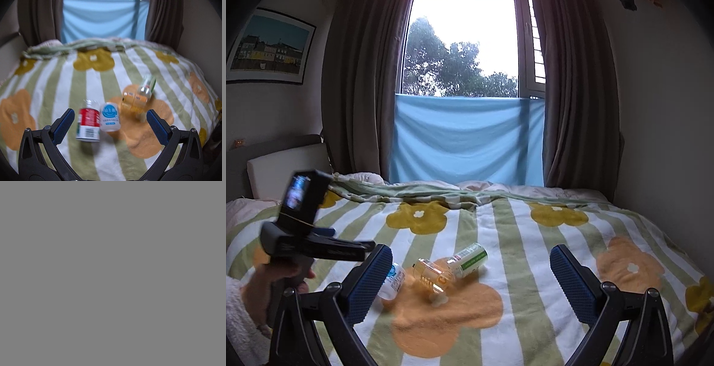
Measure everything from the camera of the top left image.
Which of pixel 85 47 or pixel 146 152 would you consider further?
pixel 85 47

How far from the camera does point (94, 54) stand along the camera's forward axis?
20.41 inches

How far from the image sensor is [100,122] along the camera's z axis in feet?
0.718

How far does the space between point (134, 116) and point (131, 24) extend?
3.614ft

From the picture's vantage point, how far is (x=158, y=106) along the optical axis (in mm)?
301

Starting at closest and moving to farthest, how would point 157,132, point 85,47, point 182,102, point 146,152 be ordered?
1. point 157,132
2. point 146,152
3. point 182,102
4. point 85,47

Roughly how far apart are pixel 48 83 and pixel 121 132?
383mm

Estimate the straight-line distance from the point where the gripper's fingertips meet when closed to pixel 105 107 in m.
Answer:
0.109

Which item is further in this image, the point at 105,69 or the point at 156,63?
the point at 156,63

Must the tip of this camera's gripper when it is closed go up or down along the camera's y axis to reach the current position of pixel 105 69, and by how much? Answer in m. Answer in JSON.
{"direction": "up", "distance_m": 0.121}

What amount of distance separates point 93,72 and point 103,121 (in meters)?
0.269

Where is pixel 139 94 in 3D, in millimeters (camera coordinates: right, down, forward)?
(98, 32, 290)

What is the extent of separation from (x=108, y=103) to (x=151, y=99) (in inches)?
7.53

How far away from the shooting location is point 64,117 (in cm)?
8.6

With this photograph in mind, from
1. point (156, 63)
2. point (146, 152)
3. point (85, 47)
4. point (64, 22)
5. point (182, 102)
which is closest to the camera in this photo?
point (146, 152)

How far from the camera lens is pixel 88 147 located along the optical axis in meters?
0.198

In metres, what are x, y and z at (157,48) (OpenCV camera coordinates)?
(0.497, -0.399, 0.763)

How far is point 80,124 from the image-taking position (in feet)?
0.649

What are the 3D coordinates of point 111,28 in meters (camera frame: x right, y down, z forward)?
(-0.004, -0.697, 0.883)

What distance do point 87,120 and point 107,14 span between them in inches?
42.02

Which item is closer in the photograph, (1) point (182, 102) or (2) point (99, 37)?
(1) point (182, 102)

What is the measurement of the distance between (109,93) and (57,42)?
620mm

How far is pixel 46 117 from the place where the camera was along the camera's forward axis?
0.236 m

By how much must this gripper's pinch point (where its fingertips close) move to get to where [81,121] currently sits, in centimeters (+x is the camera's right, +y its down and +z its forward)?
(-7.8, 6.1, 7.1)

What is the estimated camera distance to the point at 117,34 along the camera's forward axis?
949 millimetres

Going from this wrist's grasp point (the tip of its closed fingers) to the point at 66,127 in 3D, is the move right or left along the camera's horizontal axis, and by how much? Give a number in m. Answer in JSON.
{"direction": "left", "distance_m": 0.054}

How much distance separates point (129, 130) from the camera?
0.800ft
